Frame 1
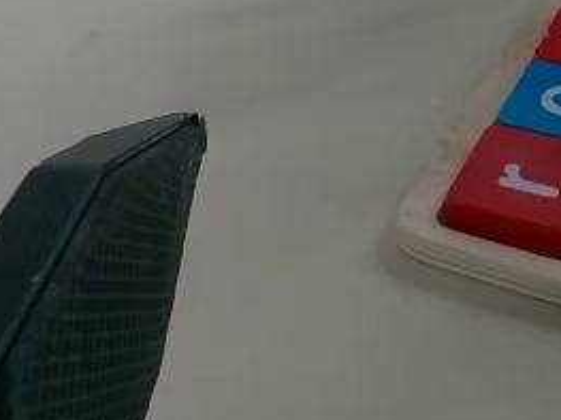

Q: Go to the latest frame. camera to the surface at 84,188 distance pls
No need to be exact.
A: Its depth is about 77 mm.
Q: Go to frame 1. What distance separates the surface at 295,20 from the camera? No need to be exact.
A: Somewhere near 302 mm.
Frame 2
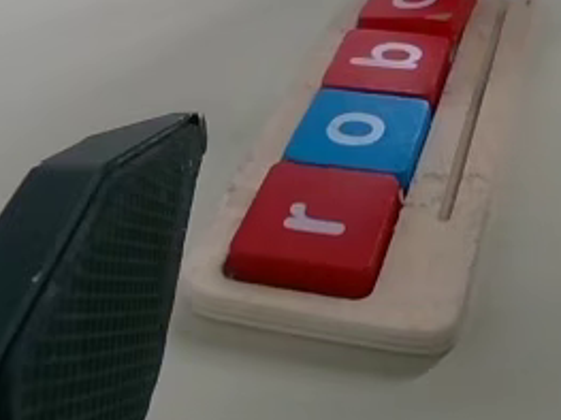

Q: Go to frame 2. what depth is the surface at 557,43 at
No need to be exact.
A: 279 mm, roughly.
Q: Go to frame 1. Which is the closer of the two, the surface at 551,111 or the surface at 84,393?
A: Going with the surface at 84,393.
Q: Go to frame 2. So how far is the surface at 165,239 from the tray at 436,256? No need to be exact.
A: I'd say 117 mm.
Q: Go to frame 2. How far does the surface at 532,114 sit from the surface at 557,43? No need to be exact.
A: Estimated: 45 mm.
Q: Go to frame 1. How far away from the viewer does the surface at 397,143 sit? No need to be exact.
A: 241 mm.
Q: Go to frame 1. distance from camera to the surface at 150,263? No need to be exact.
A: I'd estimate 88 mm.
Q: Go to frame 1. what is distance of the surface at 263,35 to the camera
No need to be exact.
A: Roughly 297 mm from the viewpoint.
